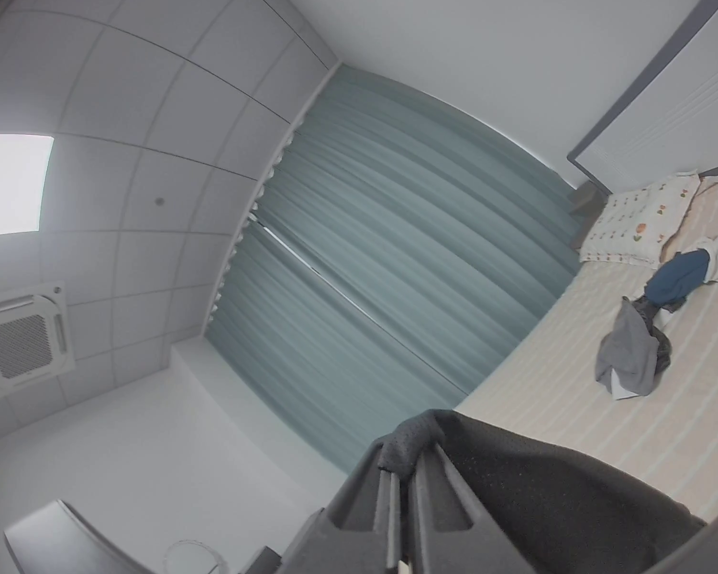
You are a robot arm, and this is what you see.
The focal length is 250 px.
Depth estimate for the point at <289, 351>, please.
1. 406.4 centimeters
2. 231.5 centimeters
2.
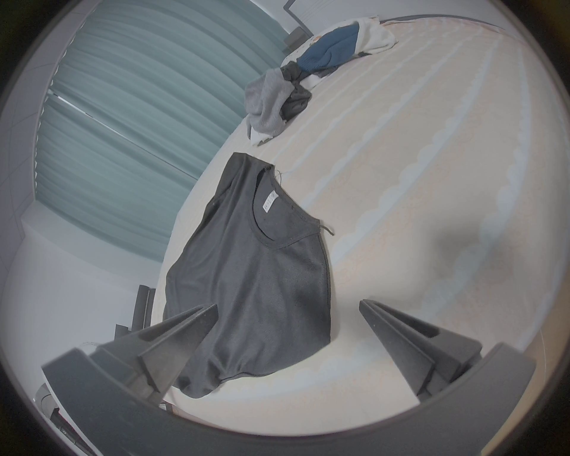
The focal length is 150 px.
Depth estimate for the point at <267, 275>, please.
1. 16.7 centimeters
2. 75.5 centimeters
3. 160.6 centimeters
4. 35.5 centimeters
1.
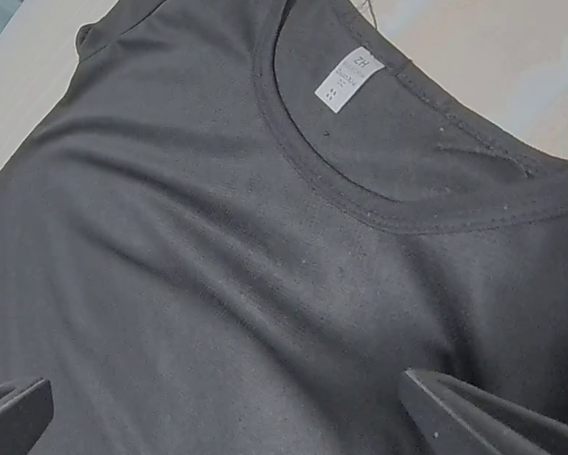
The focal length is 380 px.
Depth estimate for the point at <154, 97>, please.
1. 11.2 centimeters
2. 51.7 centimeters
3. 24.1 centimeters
3.
